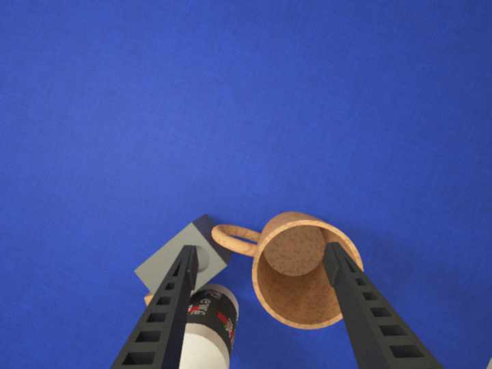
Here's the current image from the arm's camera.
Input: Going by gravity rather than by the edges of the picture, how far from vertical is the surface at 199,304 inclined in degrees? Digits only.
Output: 0
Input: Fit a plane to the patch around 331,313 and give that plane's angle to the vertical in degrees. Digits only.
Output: 1
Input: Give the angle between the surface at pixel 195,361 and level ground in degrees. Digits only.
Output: 58
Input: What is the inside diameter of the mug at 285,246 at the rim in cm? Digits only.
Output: 7.4
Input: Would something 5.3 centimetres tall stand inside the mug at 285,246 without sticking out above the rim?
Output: Yes.
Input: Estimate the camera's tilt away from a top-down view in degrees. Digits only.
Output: 4
